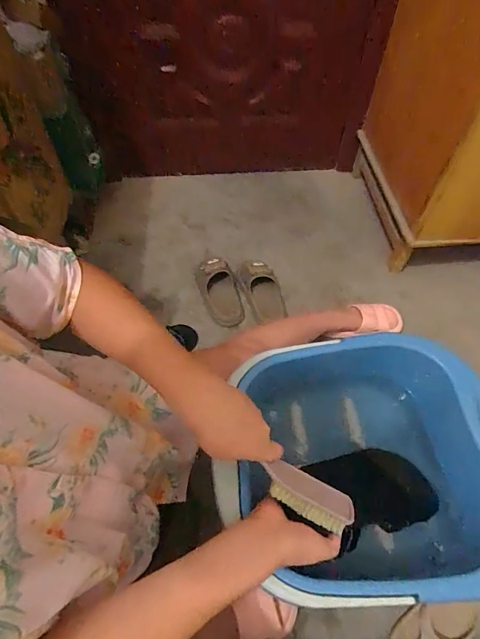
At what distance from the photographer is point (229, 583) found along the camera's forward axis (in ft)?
1.179

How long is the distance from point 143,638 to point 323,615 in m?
0.572

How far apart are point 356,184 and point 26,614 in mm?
1294

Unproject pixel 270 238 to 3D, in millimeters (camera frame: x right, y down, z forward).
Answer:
(106, -281, 1311)

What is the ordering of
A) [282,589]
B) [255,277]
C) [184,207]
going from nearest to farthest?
[282,589]
[255,277]
[184,207]

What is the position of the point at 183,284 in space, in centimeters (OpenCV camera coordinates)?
(-17.7, -11.0, 117.6)

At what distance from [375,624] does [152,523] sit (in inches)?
20.73

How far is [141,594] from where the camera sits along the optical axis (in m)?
0.347

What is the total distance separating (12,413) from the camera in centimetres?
31.7

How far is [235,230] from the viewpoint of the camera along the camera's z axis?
4.384 ft

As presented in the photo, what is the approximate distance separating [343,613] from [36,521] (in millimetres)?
671

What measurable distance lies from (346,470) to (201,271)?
0.760 metres

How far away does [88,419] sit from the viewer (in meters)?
0.401

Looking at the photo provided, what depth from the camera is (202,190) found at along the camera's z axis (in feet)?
4.587

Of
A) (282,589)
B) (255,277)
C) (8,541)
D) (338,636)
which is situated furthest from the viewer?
(255,277)

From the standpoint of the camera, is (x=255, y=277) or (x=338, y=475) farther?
(x=255, y=277)

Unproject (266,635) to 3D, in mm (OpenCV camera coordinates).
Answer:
(48, 579, 692)

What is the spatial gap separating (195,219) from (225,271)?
317 mm

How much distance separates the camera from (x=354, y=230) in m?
1.228

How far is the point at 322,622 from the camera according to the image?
0.731 metres

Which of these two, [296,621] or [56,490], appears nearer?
[56,490]

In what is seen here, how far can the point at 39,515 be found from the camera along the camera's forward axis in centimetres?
35.1

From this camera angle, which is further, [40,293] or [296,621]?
[296,621]
